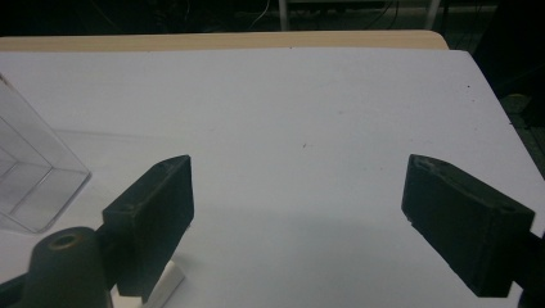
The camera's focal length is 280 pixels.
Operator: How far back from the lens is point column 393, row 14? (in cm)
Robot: It's roughly 169.9 centimeters from the lens.
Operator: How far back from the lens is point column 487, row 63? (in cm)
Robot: It's roughly 100.9 centimeters from the lens.
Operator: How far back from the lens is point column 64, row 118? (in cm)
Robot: It's roughly 30.0 centimeters from the lens.
